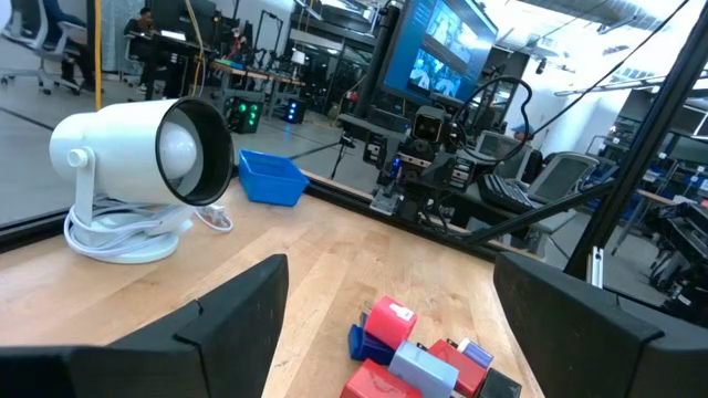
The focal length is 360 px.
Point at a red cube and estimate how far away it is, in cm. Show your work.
Position in the image: (392, 320)
Edge pixels: (372, 310), (409, 334)
Apparent size = sqrt((409 - 372)^2 + (334 - 310)^2) = 44 px
Actual size ≈ 4.0 cm
Distance from the camera = focal length * actual size / apparent size = 360 * 4.0 / 44 = 32.7 cm
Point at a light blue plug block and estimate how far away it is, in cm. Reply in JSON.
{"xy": [416, 366], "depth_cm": 30.4}
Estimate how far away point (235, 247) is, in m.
0.478
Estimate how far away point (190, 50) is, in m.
3.498
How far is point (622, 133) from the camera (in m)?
3.898
